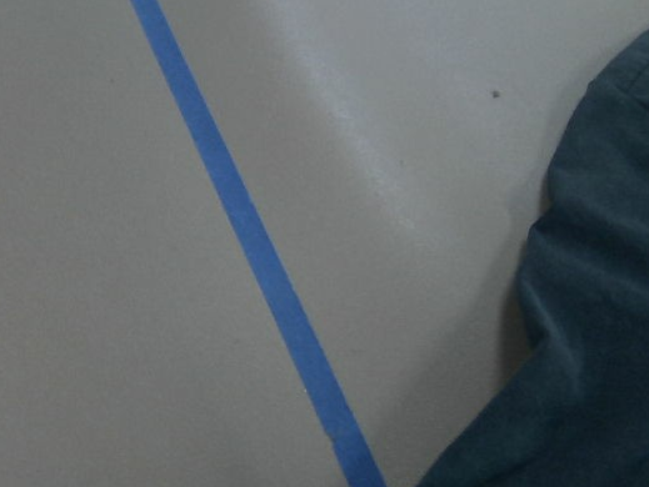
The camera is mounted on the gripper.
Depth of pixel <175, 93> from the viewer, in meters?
0.226

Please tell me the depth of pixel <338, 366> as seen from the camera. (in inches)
7.3

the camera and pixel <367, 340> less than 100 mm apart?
nope

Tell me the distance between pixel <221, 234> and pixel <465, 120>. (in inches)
4.4

